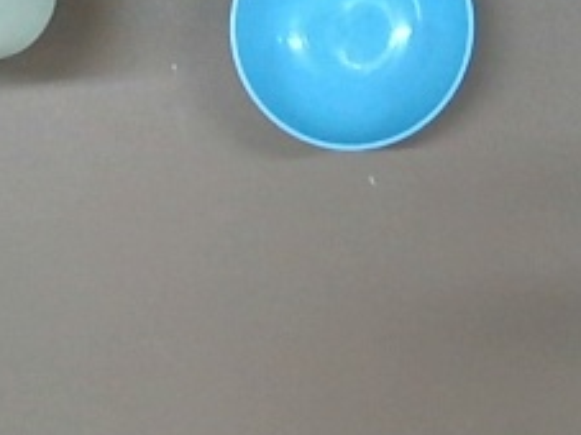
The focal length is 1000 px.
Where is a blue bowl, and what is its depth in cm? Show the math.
Position in the image: (351, 26)
Opposite edges: (229, 26), (474, 26)
Apparent span = 474 - 229 = 245 px
Actual span ≈ 13.9 cm
Distance from the camera = focal length * actual span / apparent span = 1000 * 13.9 / 245 = 56.7 cm
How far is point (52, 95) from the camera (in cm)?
61.3
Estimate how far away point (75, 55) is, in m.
0.609
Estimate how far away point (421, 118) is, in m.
0.559
